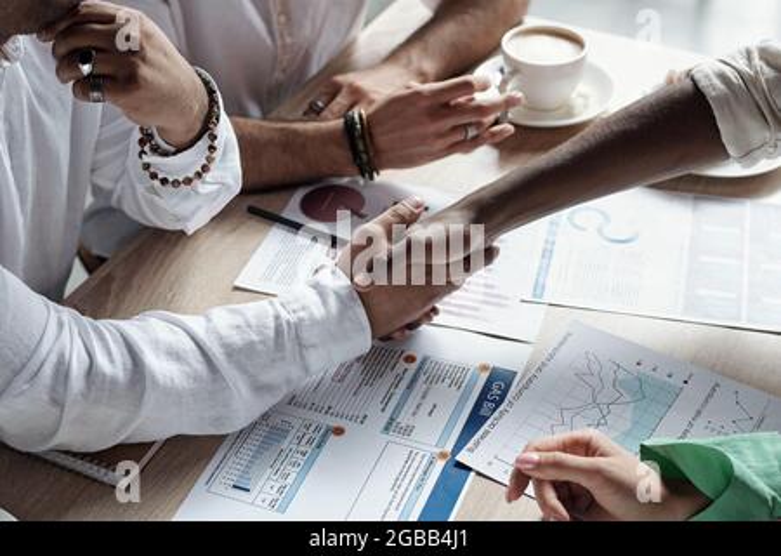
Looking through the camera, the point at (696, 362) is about 113.8 cm away.
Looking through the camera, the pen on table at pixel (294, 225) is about 127.8 cm away.
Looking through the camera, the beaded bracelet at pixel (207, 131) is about 124.0 cm away.
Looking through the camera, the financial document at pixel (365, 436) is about 110.0 cm away.
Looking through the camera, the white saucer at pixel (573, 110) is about 137.5 cm away.
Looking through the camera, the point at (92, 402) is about 108.5 cm away.
